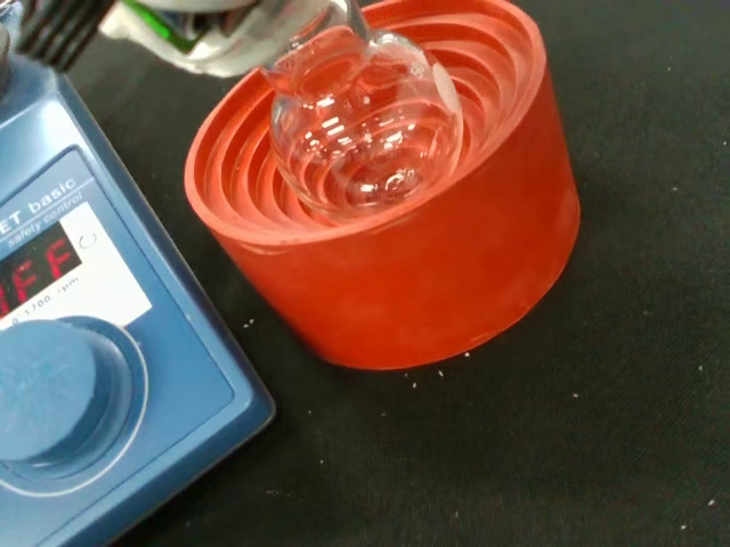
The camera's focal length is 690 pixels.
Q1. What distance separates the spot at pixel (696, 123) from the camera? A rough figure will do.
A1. about 19 centimeters

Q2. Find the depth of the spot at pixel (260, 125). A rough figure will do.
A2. about 20 centimeters

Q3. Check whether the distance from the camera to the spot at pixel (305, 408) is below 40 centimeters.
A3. yes

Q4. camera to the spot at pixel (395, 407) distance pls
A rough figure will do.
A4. about 17 centimeters

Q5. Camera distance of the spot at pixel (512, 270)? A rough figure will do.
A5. about 16 centimeters

